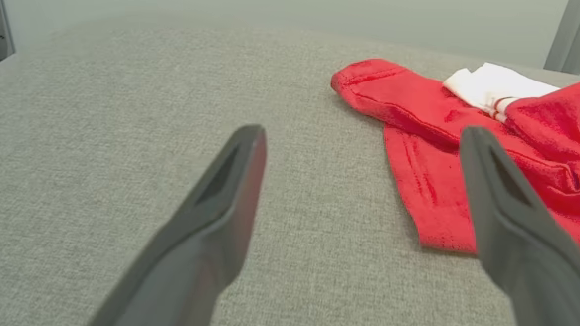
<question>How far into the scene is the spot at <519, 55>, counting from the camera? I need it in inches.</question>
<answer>Depth: 29.3 inches.</answer>
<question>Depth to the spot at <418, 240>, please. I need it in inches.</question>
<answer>The depth is 10.2 inches.</answer>
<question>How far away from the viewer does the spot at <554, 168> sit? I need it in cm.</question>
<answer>Roughly 27.0 centimetres.</answer>
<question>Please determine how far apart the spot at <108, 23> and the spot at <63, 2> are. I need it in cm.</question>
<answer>About 43.9 centimetres, straight-line.</answer>
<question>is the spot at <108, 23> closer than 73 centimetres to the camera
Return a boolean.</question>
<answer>true</answer>
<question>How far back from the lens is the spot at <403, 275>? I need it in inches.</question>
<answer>9.5 inches from the camera.</answer>
